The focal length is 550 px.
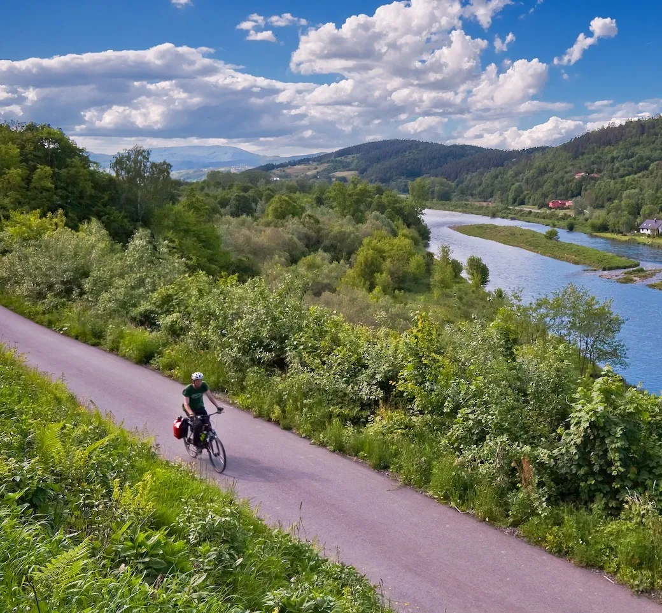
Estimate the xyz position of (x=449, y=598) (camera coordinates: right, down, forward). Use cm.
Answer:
(131, 321, 609)

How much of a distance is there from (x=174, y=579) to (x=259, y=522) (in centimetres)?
253

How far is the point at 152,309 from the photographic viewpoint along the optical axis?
16.7 meters

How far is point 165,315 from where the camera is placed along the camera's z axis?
16094 millimetres

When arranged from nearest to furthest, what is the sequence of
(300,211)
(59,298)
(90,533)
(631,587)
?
(90,533) → (631,587) → (59,298) → (300,211)

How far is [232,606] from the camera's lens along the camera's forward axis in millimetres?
4234

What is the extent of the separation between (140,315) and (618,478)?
13.7 meters

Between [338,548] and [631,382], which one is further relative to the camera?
[631,382]

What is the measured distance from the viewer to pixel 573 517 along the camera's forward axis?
7109mm

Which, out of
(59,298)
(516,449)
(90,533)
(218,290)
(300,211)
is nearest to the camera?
(90,533)

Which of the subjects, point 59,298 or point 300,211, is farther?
point 300,211

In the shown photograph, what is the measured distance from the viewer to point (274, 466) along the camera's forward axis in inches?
356

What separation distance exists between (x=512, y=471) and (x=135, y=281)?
13.9 meters

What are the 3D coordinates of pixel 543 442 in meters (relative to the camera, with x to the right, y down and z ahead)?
(3.07, 1.97, 7.99)

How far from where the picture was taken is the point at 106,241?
24.3m

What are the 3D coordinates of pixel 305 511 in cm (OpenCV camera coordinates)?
(-36, 286, 771)

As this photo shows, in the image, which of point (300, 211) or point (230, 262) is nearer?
point (230, 262)

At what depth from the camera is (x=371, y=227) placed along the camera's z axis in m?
75.9

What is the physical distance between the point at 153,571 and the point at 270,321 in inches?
365

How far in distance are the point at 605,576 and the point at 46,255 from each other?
20405 mm

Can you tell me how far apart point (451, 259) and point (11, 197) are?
188 feet

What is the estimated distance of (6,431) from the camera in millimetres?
6262

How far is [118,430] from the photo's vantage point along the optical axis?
27.8 ft
